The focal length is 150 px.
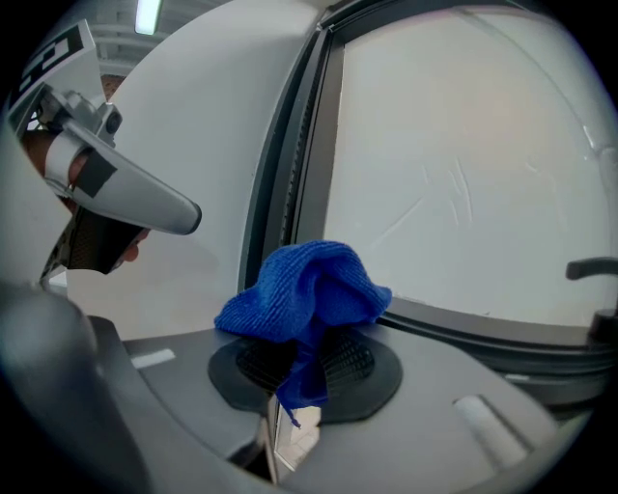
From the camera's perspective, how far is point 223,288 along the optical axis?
0.21 m

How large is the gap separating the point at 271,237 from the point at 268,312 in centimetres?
11.9

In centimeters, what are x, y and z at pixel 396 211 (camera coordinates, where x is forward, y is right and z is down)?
(15.4, 10.2, -3.6)

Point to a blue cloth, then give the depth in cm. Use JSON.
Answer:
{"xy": [306, 289], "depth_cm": 6.8}

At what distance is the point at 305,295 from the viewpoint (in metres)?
0.07

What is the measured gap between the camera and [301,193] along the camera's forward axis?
17.7 centimetres

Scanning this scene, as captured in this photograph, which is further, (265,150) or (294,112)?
(265,150)

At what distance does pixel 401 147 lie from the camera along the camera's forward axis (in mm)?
151

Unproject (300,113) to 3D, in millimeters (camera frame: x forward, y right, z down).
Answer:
(167, -13, -185)

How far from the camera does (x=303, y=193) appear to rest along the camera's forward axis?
0.594 feet

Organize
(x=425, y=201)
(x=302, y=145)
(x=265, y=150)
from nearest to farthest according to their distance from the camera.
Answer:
(x=425, y=201)
(x=302, y=145)
(x=265, y=150)

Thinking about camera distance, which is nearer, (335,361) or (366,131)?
(335,361)

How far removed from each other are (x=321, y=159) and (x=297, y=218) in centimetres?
10.2

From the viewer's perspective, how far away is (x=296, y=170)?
16.8 cm

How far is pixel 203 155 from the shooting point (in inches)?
6.89

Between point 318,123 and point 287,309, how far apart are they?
249 mm

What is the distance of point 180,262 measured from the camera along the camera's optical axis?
0.17m

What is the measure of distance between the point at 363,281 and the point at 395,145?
0.632ft
